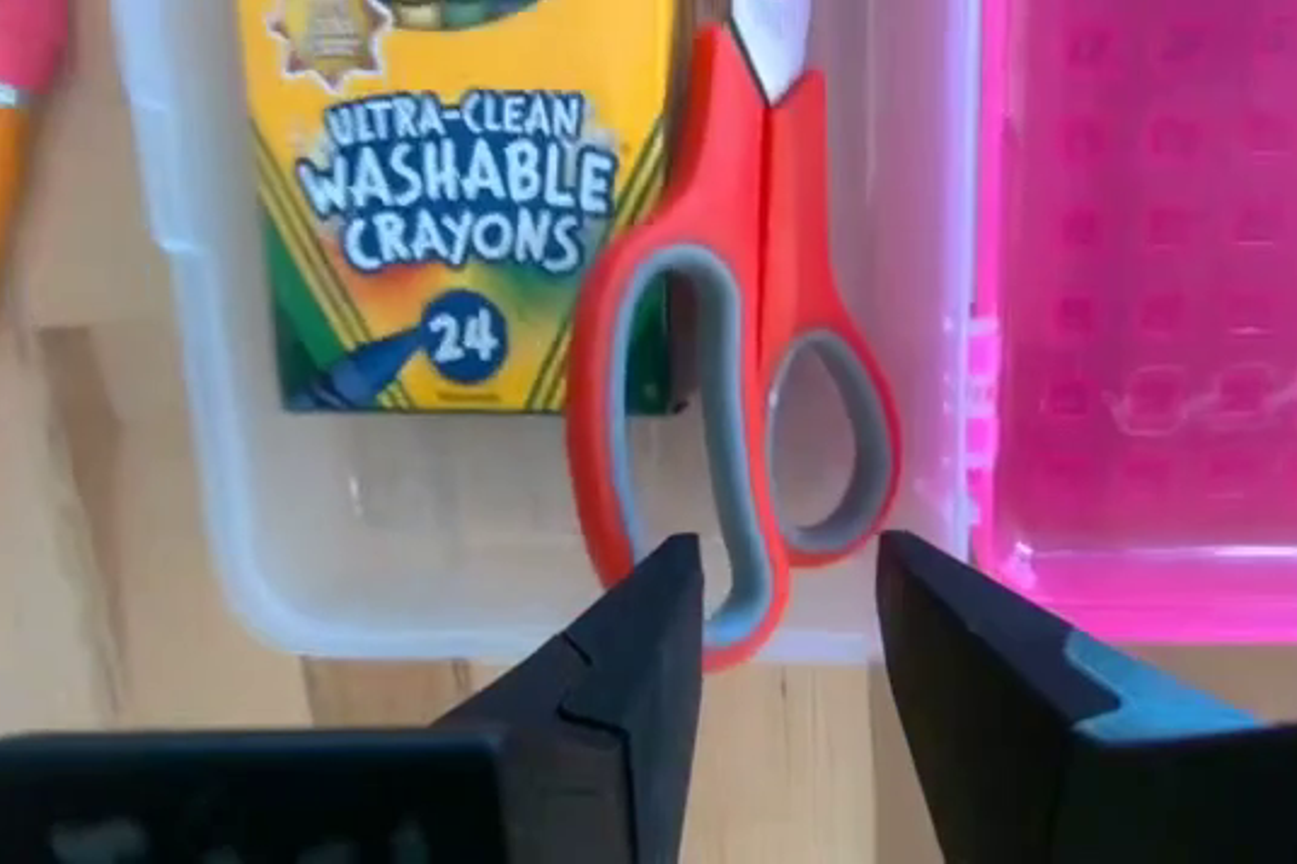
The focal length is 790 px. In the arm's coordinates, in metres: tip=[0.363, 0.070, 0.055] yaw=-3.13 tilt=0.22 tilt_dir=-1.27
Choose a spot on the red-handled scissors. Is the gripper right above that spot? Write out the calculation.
Red-handled scissors: at (736, 453)
Spot straight below the gripper: (794, 481)
Gap right in the image ≈ -0.010 m
Gap up in the image ≈ 0.011 m
Image right, in the arm's axes = (cos(yaw), sin(yaw)) = (cos(-3.13), sin(-3.13)) = (-1.000, -0.012)
Image up, in the arm's axes = (-sin(yaw), cos(yaw)) = (0.012, -1.000)
Move = gap right × image right + gap up × image up = -0.010 × (-1.000, -0.012) + 0.011 × (0.012, -1.000) = (0.010, -0.011) m
Target = tip + move = (0.363, 0.070) + (0.010, -0.011) = (0.373, 0.059) m
Length of the move = √(0.010² + (-0.011)²) = 0.015 m
Lined up (within 0.02 m)? 0.015 < 0.02, so yes
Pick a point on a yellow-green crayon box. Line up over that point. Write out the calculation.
Yellow-green crayon box: at (458, 187)
Spot straight below the gripper: (794, 481)
Gap right in the image ≈ -0.056 m
Gap up in the image ≈ 0.055 m
Image right, in the arm's axes = (cos(yaw), sin(yaw)) = (cos(-3.13), sin(-3.13)) = (-1.000, -0.012)
Image up, in the arm's axes = (-sin(yaw), cos(yaw)) = (0.012, -1.000)
Move = gap right × image right + gap up × image up = -0.056 × (-1.000, -0.012) + 0.055 × (0.012, -1.000) = (0.057, -0.054) m
Target = tip + move = (0.363, 0.070) + (0.057, -0.054) = (0.420, 0.016) m
Length of the move = √(0.057² + (-0.054)²) = 0.079 m
Already lined up (within 0.02 m)? 0.079 ≥ 0.02, so no
